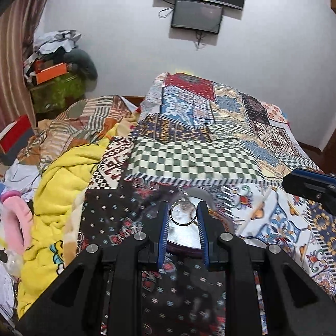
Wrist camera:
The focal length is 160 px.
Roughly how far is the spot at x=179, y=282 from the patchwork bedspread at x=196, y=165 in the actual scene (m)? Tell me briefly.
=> That's roughly 0.201 m.
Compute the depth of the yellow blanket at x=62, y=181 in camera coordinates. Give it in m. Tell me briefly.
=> 0.300 m or so.
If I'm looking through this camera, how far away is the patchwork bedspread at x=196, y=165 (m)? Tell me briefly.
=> 0.290 m.
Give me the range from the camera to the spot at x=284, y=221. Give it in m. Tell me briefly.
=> Estimated at 0.221 m.
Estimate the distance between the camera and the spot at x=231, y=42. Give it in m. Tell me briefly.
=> I'd say 0.970 m.
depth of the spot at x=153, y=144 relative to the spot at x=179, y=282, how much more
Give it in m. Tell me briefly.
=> Around 0.168 m, I think.
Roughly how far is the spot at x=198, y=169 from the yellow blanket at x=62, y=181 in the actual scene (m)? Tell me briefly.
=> My estimate is 0.296 m.
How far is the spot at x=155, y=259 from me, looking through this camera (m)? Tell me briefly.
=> It's 0.068 m away.
